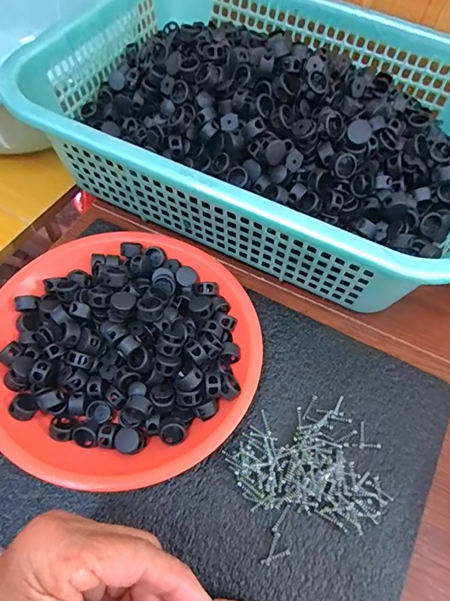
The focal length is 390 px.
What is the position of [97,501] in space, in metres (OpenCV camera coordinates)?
(-0.083, 0.130, 0.239)

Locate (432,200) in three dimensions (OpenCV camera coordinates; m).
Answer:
(0.159, -0.074, 0.318)

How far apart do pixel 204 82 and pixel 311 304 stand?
0.196m

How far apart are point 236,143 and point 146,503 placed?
0.261 m

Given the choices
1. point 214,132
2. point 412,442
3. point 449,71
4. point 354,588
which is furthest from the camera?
point 449,71

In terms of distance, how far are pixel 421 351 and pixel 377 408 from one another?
0.076 metres

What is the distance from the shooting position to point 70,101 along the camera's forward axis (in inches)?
15.25

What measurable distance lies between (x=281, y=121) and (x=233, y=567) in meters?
0.305

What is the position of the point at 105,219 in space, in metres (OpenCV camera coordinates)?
(-0.110, -0.071, 0.371)

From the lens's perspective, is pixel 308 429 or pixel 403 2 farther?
pixel 403 2

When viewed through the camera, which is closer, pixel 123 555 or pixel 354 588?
pixel 123 555

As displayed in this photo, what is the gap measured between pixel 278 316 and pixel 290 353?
0.116ft

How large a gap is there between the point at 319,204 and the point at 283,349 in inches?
4.44

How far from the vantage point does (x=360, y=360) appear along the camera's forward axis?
0.310 m

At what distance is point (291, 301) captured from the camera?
0.345 m

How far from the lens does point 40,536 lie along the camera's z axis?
152 mm

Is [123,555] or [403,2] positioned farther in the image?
[403,2]

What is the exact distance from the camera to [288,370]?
30.1cm

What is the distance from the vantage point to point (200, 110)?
0.331 m

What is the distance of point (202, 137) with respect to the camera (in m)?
0.329

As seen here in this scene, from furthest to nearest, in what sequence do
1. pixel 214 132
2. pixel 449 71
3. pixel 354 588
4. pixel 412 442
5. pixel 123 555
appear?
pixel 449 71 → pixel 214 132 → pixel 412 442 → pixel 354 588 → pixel 123 555

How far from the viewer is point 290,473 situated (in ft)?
0.829

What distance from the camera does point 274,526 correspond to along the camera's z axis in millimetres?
238
